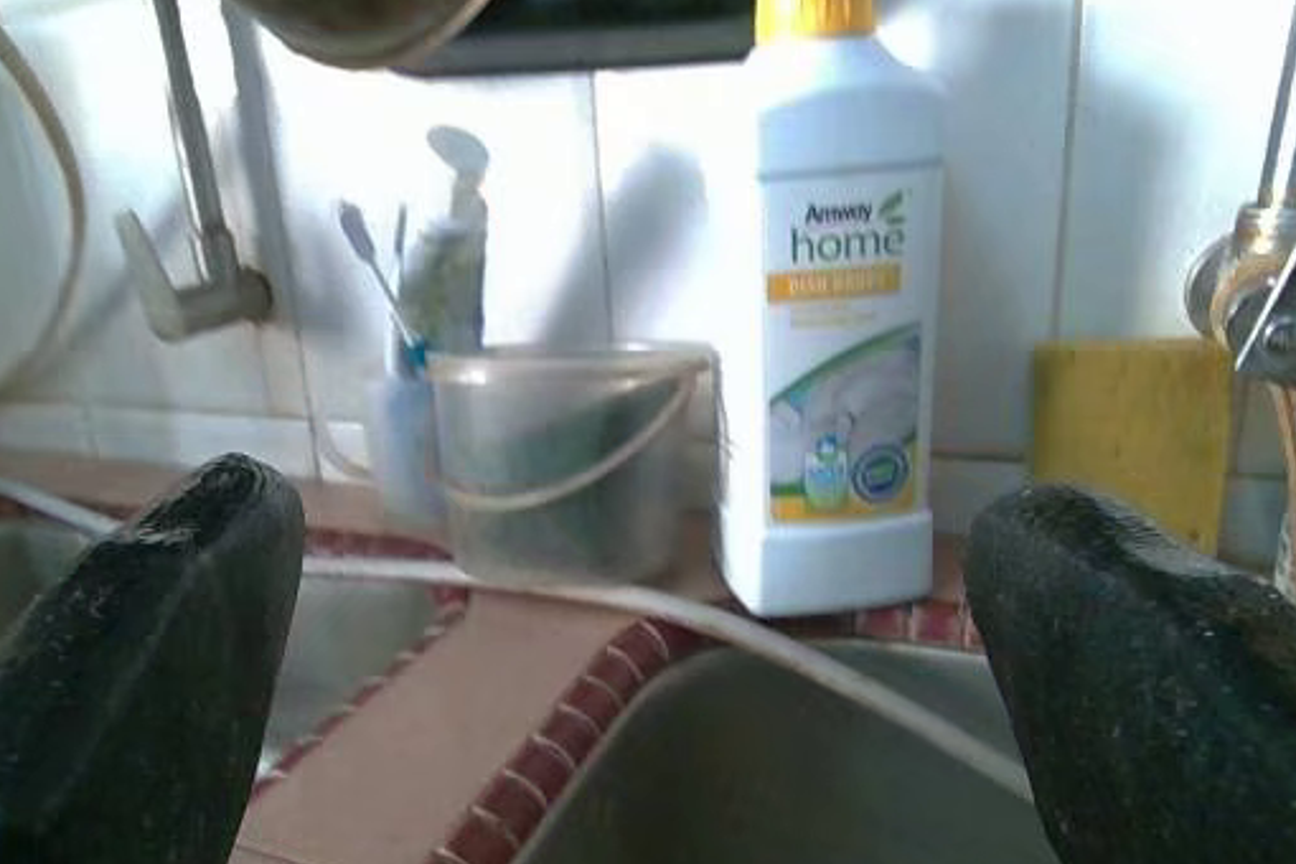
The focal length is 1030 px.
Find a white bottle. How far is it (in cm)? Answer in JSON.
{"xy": [832, 334], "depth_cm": 35.0}
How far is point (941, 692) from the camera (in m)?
0.376
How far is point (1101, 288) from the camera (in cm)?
39.4
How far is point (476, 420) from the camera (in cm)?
40.2
